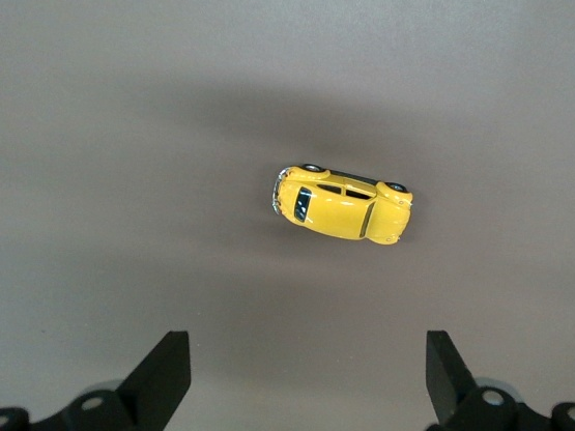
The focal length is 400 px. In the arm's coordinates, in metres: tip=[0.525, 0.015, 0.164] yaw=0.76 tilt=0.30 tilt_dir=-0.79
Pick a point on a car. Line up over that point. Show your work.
Car: pixel (340, 205)
Where the gripper would land: (318, 204)
Offset right in the image ≈ 0.016 m
Offset up in the image ≈ -0.001 m
Image right, in the arm's axes = (cos(yaw), sin(yaw)) = (cos(0.76), sin(0.76)) = (0.725, 0.689)
Image up, in the arm's axes = (-sin(yaw), cos(yaw)) = (-0.689, 0.725)
Move = offset right · image right + offset up · image up = 0.016 · (0.725, 0.689) + (-0.001) · (-0.689, 0.725) = (0.012, 0.010) m
Goal = tip + move = (0.525, 0.015) + (0.012, 0.010) = (0.537, 0.025) m
Distance to move = √(0.012² + 0.010²) = 0.016 m
Already lined up (within 0.02 m)? 0.016 < 0.02, so yes
